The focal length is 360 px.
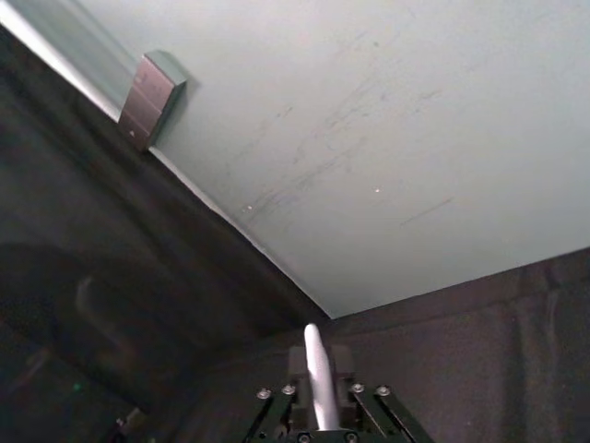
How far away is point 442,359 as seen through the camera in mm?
343

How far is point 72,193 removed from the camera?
88.2cm

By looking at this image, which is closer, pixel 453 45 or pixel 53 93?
pixel 453 45

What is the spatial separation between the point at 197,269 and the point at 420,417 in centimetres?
76.2

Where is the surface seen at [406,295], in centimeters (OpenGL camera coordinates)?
(27.3, -18.1, -88.6)

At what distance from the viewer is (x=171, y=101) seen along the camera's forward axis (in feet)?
2.651

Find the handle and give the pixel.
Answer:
[319,388]

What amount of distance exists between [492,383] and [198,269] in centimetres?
80.8

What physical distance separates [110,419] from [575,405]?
91.8cm

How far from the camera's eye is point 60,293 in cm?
84.0

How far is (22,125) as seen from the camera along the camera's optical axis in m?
0.855

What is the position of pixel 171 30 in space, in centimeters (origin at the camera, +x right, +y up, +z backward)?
(-24.4, 38.0, -71.7)

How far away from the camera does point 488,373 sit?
0.978ft

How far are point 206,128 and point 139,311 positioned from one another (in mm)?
488

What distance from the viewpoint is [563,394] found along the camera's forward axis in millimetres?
247

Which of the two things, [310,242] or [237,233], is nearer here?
[310,242]

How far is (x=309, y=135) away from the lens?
28.67 inches

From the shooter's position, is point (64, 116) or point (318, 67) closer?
point (318, 67)
